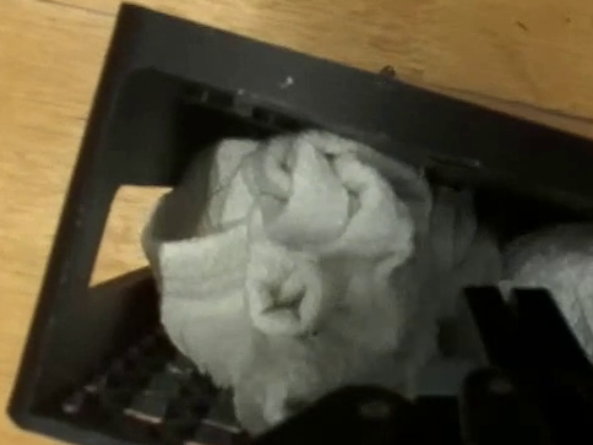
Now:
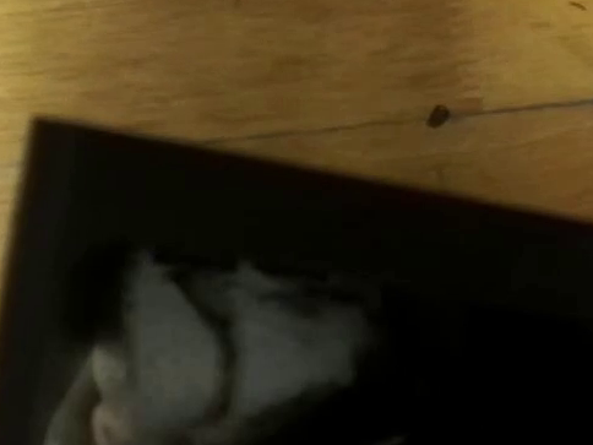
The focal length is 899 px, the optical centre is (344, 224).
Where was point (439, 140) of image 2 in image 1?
hidden
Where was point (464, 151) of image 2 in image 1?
hidden
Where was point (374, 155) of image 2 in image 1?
hidden
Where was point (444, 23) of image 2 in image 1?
[413, 7]
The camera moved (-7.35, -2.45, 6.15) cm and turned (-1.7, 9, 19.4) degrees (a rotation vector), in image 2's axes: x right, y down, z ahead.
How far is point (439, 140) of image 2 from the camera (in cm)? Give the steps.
Same point in image 1: hidden, so can't triangulate
Estimated depth ≈ 22.6 cm
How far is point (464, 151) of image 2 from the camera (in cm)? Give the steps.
Same point in image 1: hidden, so can't triangulate
Estimated depth ≈ 22.7 cm
